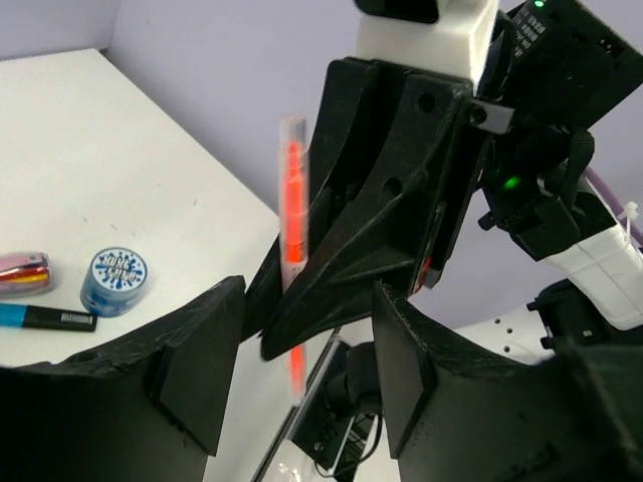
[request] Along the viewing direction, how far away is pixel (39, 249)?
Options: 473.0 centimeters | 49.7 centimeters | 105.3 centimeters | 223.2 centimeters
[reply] 49.7 centimeters
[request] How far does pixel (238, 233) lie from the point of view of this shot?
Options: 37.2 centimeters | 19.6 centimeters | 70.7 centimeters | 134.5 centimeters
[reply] 70.7 centimeters
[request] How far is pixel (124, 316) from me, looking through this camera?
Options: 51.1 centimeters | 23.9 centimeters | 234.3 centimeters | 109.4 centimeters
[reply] 51.1 centimeters
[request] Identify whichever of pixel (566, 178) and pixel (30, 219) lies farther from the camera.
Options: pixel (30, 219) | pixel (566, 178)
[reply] pixel (30, 219)
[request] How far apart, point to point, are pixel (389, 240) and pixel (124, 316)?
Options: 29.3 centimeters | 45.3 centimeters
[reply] 45.3 centimeters
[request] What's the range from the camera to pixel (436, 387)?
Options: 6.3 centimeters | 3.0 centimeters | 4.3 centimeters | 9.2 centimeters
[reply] 6.3 centimeters
